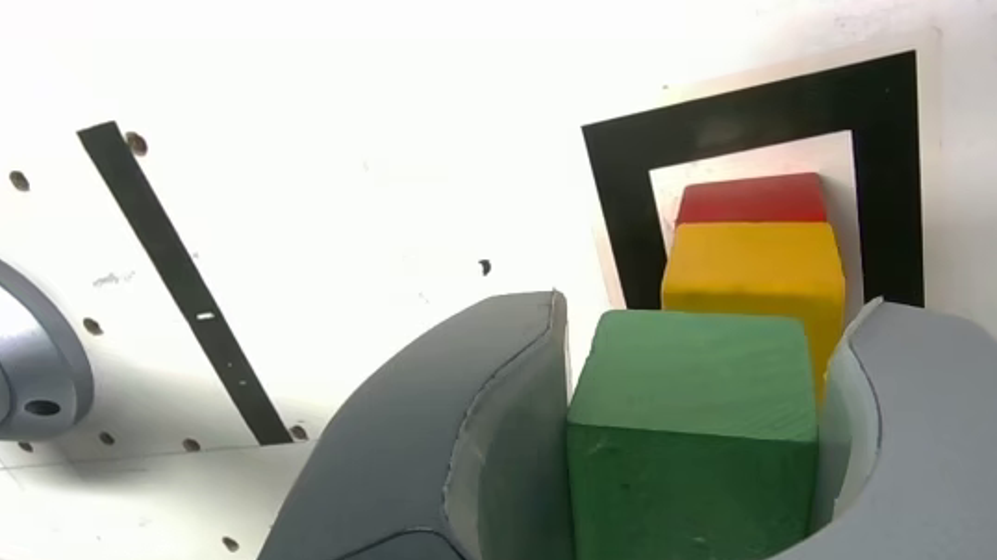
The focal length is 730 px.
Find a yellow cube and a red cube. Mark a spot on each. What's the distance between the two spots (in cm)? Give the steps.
Yellow cube: at (753, 279), depth ≈ 16.6 cm
Red cube: at (749, 201), depth ≈ 20.8 cm
Offset across the image ≈ 2.9 cm
Depth offset = 20.8 − 16.6 = 4.2 cm
Distance = √(offset across the image² + depth offset²) = √(2.9² + 4.2²) = 5.1 cm
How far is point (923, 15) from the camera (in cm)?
19.4
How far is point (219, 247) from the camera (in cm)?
28.5
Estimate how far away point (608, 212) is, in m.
0.24
